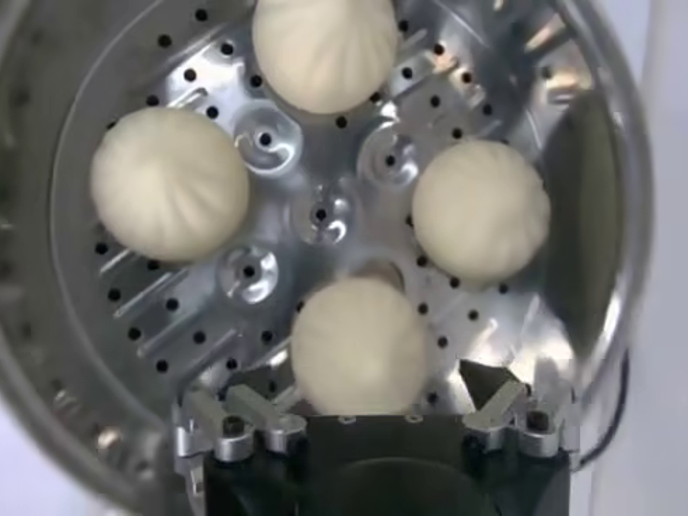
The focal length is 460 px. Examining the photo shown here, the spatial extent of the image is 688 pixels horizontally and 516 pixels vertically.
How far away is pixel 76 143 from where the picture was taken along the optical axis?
0.793 feet

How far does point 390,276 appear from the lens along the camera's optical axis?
265 millimetres

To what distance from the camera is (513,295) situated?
0.887 feet

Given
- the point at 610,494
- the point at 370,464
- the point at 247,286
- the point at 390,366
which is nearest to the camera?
the point at 370,464

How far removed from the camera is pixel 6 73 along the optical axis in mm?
188

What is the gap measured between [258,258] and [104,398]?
0.341 feet

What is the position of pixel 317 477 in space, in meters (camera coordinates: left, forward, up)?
(0.008, 0.132, -0.063)

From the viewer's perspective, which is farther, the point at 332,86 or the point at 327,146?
the point at 327,146

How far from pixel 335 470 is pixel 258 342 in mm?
131

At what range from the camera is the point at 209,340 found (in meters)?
0.253

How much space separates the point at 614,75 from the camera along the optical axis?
0.210m

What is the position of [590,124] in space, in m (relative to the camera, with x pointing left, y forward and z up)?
(-0.119, 0.222, 0.065)

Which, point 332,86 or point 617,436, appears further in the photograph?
point 617,436

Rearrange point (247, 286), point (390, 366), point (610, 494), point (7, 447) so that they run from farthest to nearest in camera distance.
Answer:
point (610, 494)
point (7, 447)
point (247, 286)
point (390, 366)

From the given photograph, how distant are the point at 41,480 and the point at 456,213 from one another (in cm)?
39.3

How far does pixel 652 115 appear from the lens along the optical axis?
439 mm

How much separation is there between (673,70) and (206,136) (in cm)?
45.2

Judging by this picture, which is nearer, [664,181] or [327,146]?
[327,146]

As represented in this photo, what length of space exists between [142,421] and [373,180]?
178 millimetres

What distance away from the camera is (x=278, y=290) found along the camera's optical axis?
25.8 centimetres

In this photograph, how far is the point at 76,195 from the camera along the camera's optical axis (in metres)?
0.243

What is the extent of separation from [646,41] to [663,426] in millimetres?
376

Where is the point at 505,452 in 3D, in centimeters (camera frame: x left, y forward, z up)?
(-5.1, 14.4, -6.1)
